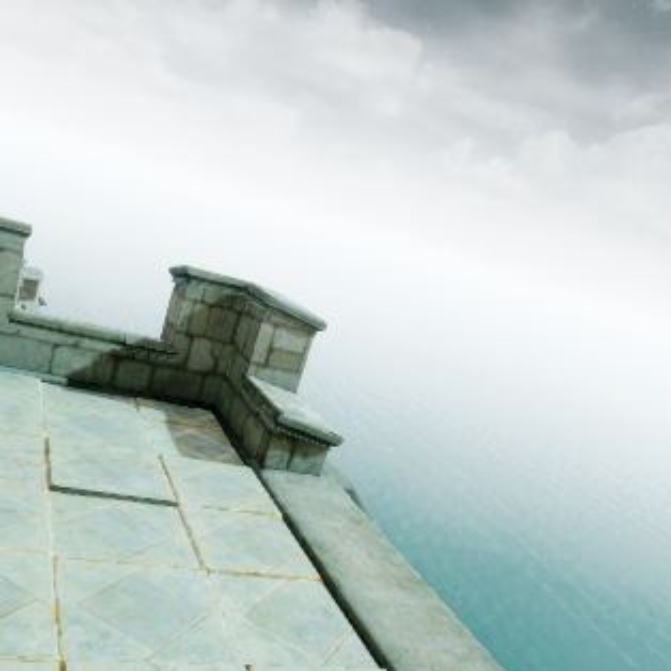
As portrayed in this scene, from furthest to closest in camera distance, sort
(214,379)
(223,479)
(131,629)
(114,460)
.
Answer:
1. (214,379)
2. (223,479)
3. (114,460)
4. (131,629)

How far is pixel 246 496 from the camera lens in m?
5.22

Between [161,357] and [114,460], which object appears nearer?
[114,460]

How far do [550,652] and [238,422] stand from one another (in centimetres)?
6850

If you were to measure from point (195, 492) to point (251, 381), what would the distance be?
5.57ft

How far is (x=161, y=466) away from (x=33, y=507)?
136cm

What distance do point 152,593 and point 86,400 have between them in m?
3.13

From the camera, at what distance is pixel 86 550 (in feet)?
12.4

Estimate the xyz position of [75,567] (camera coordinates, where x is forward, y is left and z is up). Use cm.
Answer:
(354, 146, -130)

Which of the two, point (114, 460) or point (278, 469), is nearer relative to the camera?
point (114, 460)

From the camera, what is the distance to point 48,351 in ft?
20.9

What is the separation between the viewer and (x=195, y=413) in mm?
6895

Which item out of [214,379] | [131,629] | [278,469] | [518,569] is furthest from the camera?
[518,569]

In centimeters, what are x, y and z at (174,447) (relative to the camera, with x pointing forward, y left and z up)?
(582, 144, -101)

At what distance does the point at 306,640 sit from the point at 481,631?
62.6 meters

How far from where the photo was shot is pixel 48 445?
16.2 ft

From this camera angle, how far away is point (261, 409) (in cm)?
611

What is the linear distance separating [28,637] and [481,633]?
63.4 meters

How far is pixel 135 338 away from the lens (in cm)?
671

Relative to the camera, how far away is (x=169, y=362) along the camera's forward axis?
22.7 feet

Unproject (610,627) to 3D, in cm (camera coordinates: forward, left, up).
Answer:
(7722, -3078, -3345)

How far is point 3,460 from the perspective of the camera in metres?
4.49

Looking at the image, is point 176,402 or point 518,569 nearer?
point 176,402
